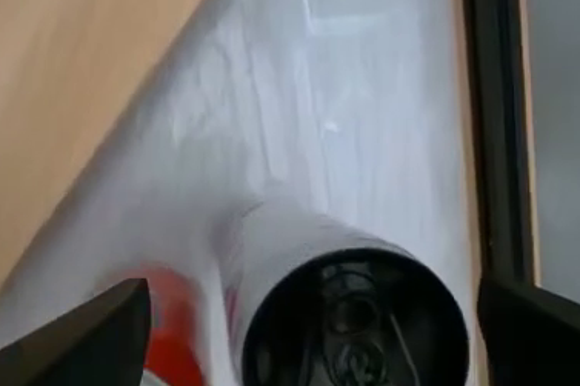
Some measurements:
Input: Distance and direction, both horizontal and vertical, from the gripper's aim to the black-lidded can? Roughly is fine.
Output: 1 cm right, 1 cm down
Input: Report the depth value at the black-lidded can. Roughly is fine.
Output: ~12 cm
